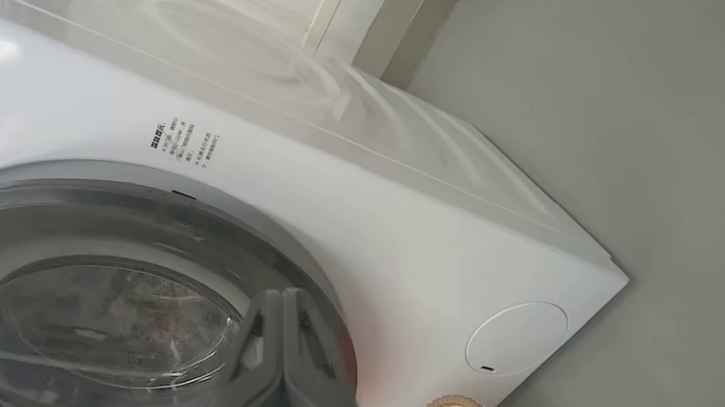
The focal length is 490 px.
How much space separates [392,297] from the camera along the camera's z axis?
46.4 cm

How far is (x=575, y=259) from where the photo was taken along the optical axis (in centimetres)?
47.9

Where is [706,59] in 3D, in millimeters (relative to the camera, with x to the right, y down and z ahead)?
(331, -140, 548)

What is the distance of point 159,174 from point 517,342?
39.1cm

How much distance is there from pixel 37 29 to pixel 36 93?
0.043 metres

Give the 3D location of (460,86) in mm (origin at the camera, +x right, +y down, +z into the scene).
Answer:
(166, -204, 920)

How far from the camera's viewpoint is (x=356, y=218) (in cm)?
40.7

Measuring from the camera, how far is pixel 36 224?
0.306 meters

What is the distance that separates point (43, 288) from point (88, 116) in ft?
0.669

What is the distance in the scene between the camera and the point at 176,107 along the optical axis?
325 millimetres

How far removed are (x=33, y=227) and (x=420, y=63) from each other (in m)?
0.897

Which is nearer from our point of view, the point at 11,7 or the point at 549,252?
the point at 11,7

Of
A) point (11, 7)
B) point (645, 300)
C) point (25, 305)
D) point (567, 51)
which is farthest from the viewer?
point (567, 51)

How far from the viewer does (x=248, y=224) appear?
347 millimetres

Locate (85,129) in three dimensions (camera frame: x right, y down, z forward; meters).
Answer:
(-0.197, -0.054, 0.321)

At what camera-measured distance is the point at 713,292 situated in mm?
462

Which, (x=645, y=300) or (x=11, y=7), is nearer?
(x=11, y=7)

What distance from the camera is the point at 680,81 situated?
56.6cm

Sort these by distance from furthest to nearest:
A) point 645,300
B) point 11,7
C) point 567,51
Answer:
point 567,51 → point 645,300 → point 11,7

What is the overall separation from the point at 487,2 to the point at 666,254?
23.78 inches

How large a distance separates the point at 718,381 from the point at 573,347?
13.7cm

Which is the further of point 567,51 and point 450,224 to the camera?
point 567,51

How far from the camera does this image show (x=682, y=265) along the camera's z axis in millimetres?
493
